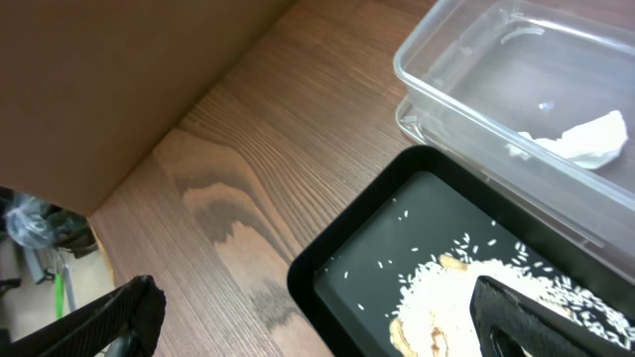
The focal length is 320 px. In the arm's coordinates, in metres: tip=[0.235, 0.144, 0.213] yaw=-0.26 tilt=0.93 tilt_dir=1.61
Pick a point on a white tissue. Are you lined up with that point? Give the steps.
White tissue: at (589, 145)
Where the gripper would land, going straight down: (407, 312)
Error right in the picture ≈ 0.158 m
Error up in the picture ≈ 0.120 m
Picture right, in the arm's axes = (cos(yaw), sin(yaw)) = (cos(-0.26), sin(-0.26)) = (0.966, -0.257)
Picture up, in the arm's axes = (-sin(yaw), cos(yaw)) = (0.257, 0.966)
Move = error right × picture right + error up × picture up = 0.158 × (0.966, -0.257) + 0.120 × (0.257, 0.966) = (0.183, 0.075) m
Goal = tip + move = (0.235, 0.144) + (0.183, 0.075) = (0.418, 0.219) m
Distance to move = √(0.183² + 0.075²) = 0.198 m
Lined up (within 0.02 m)? 0.198 ≥ 0.02, so no
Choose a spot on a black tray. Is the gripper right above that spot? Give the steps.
Black tray: at (424, 184)
Where the gripper would land, going straight down: (407, 312)
Error right in the picture ≈ 0.029 m
Error up in the picture ≈ 0.117 m
Picture right, in the arm's axes = (cos(yaw), sin(yaw)) = (cos(-0.26), sin(-0.26)) = (0.966, -0.257)
Picture up, in the arm's axes = (-sin(yaw), cos(yaw)) = (0.257, 0.966)
Move = error right × picture right + error up × picture up = 0.029 × (0.966, -0.257) + 0.117 × (0.257, 0.966) = (0.058, 0.106) m
Goal = tip + move = (0.235, 0.144) + (0.058, 0.106) = (0.293, 0.250) m
Distance to move = √(0.058² + 0.106²) = 0.121 m
Lined up (within 0.02 m)? 0.121 ≥ 0.02, so no
